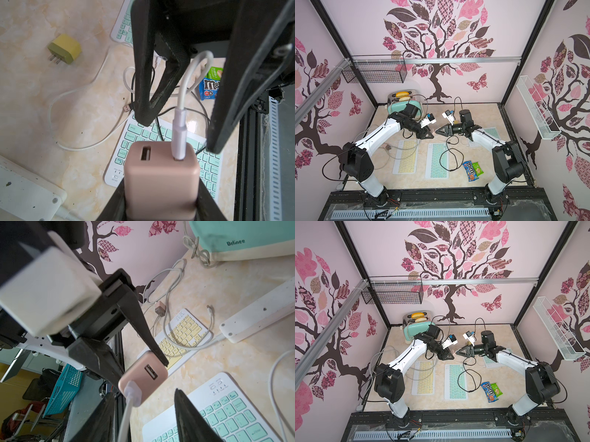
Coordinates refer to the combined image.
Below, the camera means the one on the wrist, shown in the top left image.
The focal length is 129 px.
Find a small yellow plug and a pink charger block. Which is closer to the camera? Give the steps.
Small yellow plug: at (65, 49), depth ≈ 26.3 cm
Pink charger block: at (160, 165), depth ≈ 6.6 cm
Comparison: 6.6 < 26.3
Closer: pink charger block
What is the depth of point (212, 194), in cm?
29.3
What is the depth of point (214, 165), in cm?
31.2
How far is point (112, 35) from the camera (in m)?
0.328
